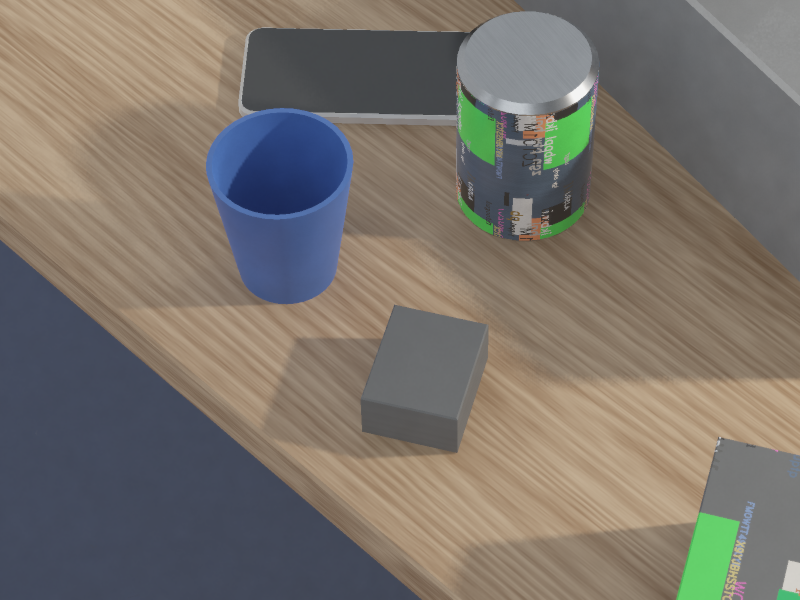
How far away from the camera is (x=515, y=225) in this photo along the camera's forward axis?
1282 millimetres

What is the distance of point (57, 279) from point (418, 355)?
0.734 feet

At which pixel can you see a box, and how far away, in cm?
[425,378], 120.4 cm

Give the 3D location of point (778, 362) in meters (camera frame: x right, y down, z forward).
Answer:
(0.198, 0.033, 1.245)

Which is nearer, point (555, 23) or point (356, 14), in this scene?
point (555, 23)

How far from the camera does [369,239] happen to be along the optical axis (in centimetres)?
130.0

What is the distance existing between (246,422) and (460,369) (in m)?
0.115

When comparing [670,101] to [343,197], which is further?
[670,101]

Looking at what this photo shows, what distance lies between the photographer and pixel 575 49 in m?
1.234

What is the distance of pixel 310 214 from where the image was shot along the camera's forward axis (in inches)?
47.36

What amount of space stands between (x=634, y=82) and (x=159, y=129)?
0.886ft

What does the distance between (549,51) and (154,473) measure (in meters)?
0.998

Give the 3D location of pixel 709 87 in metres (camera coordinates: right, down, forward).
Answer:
(0.164, -0.113, 1.262)

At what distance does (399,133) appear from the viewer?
134.7 centimetres

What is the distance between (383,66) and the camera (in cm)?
136.8

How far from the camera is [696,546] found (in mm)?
1088

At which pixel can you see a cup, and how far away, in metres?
(280, 182), 1.278 metres

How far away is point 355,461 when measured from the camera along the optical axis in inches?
47.65
